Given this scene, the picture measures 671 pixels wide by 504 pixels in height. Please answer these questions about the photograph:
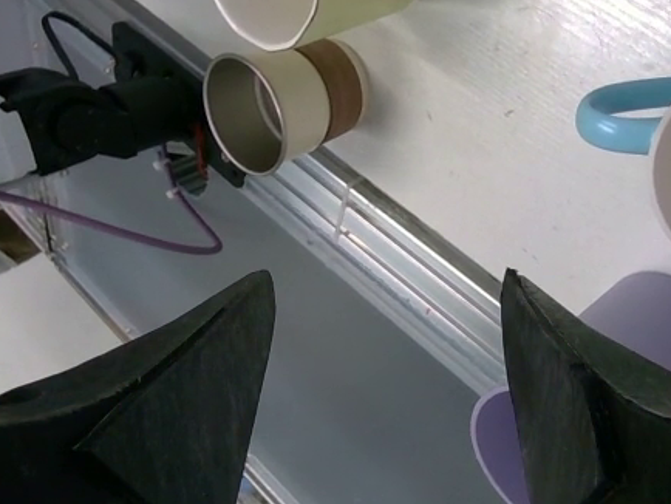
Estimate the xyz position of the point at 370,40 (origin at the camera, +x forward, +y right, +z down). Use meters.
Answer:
(0.387, 0.023, -0.137)

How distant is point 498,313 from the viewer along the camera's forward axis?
0.412 meters

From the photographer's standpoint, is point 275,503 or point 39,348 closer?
point 275,503

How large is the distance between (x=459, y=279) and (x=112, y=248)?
599 mm

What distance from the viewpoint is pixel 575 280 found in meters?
0.355

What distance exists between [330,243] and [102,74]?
342 millimetres

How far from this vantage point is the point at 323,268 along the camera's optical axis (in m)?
0.534

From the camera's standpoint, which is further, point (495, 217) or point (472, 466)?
point (472, 466)

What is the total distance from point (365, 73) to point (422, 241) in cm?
12.4

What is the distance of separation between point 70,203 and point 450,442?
667mm

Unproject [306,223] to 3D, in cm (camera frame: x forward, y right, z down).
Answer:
(52.2, -2.3, -2.5)

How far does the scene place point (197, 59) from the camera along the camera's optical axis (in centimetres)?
53.4

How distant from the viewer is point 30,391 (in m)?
0.084

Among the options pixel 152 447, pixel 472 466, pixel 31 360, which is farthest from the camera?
pixel 31 360

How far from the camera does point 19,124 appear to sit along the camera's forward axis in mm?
443

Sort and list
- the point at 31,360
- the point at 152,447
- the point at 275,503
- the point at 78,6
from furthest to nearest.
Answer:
the point at 31,360 > the point at 275,503 > the point at 78,6 > the point at 152,447

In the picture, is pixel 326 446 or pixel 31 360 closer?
pixel 326 446

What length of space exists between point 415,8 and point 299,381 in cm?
42.5

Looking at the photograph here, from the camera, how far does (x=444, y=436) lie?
51.8 centimetres

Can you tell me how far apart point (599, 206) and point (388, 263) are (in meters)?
0.184

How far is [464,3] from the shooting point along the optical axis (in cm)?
32.6

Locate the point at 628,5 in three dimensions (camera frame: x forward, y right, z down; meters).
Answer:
(0.264, 0.137, -0.116)

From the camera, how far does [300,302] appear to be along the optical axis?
1.928ft
